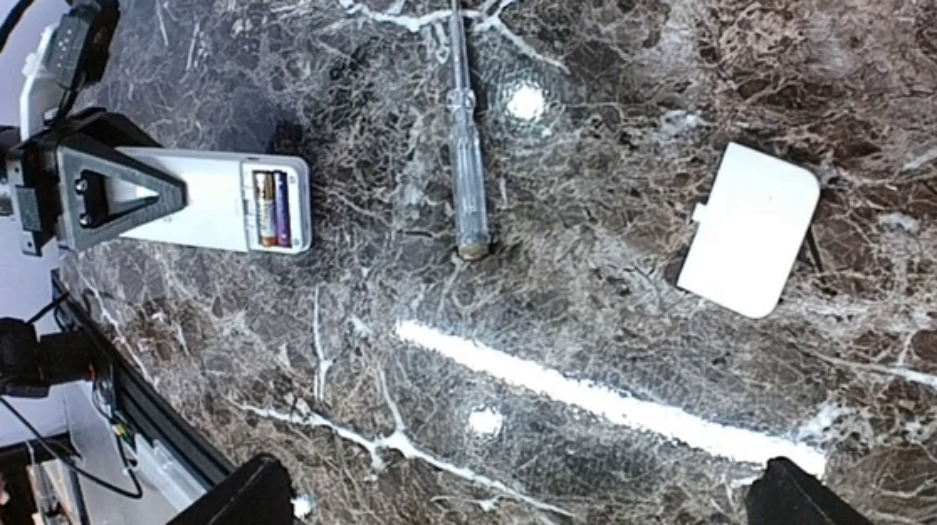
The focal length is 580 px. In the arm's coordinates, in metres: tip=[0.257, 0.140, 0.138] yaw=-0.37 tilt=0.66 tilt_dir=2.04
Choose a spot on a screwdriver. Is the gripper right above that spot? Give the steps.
Screwdriver: at (467, 173)
Where the gripper would land: (696, 335)
Gap right in the picture ≈ -0.096 m
Gap up in the picture ≈ 0.062 m
Picture right, in the arm's axes = (cos(yaw), sin(yaw)) = (cos(-0.37), sin(-0.37)) = (0.932, -0.362)
Picture up, in the arm's axes = (-sin(yaw), cos(yaw)) = (0.362, 0.932)
Move = gap right × picture right + gap up × picture up = -0.096 × (0.932, -0.362) + 0.062 × (0.362, 0.932) = (-0.067, 0.093) m
Target = tip + move = (0.257, 0.140) + (-0.067, 0.093) = (0.190, 0.233) m
Distance to move = √((-0.067)² + 0.093²) = 0.115 m
Lined up (within 0.02 m)? 0.115 ≥ 0.02, so no
